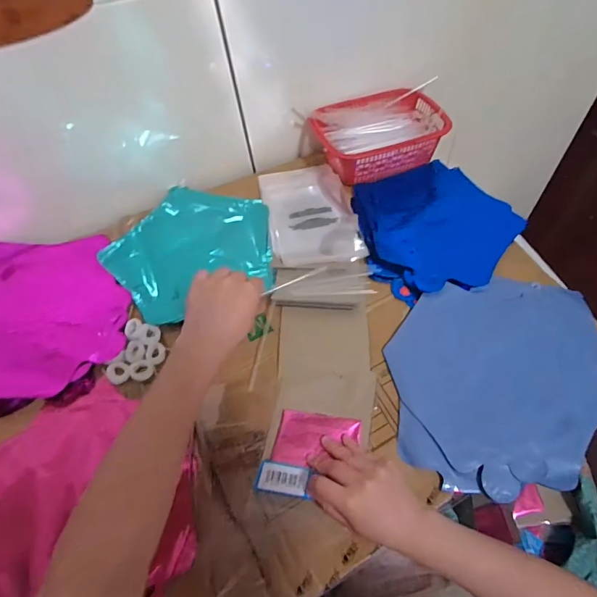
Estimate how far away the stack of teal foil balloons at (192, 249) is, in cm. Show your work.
Edges: (97, 255), (272, 256)
True size ≈ 25.4 cm
Apparent size = √((272 − 97)² + (256 − 255)²) = 175 px
Focal length ≈ 410 px
Distance from the camera = focal length × true size ÷ apparent size = 410 × 25.4 ÷ 175 = 59.5 cm
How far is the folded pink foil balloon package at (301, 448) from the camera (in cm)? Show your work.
Edges: (277, 429), (360, 443)
True size ≈ 9.4 cm
Apparent size = √((360 − 277)² + (443 − 429)²) = 84 px
Distance from the camera = focal length × true size ÷ apparent size = 410 × 9.4 ÷ 84 = 45.9 cm
